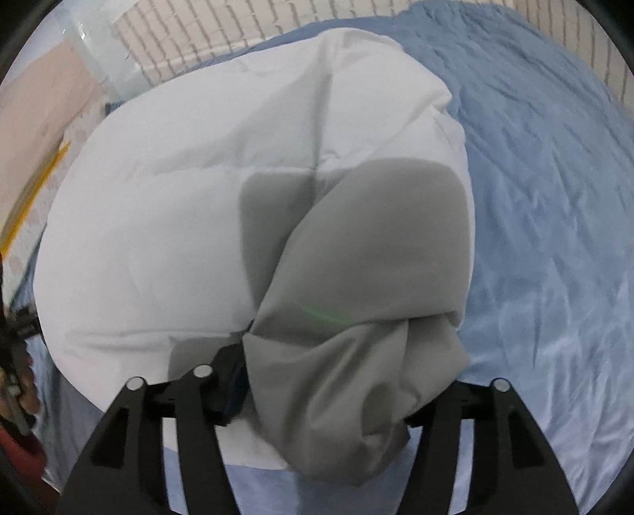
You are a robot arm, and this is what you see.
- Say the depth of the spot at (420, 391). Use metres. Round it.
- About 0.06 metres from the camera.
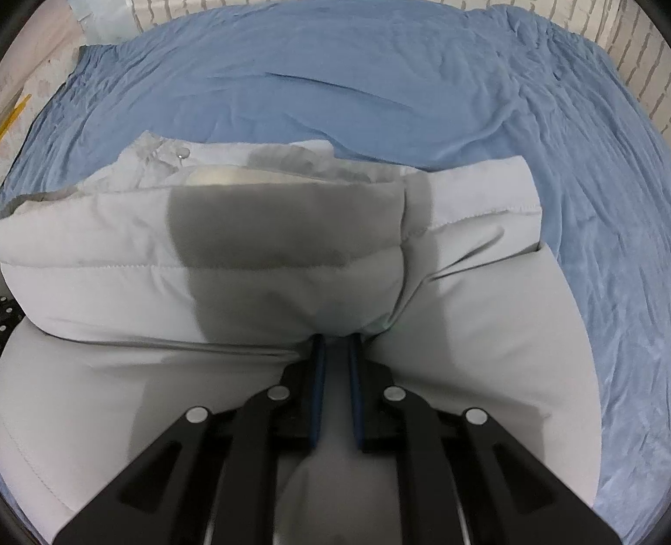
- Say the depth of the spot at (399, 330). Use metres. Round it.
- About 0.12 metres from the camera.
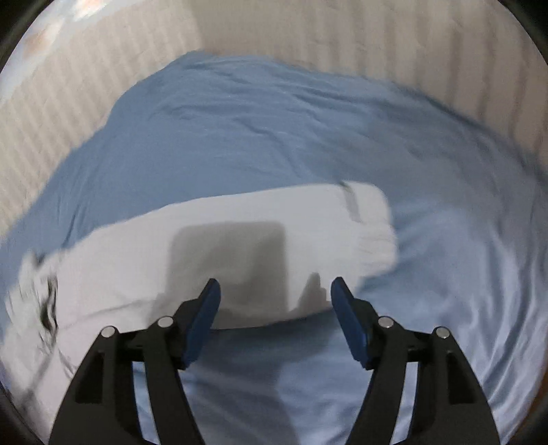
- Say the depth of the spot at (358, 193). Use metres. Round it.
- About 0.23 metres from the camera.
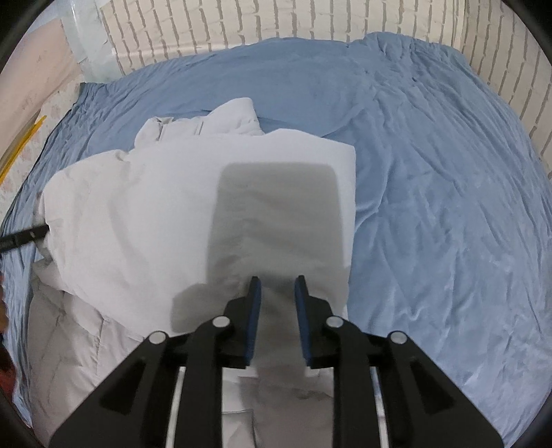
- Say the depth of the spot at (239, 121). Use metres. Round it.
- About 0.26 metres from the camera.
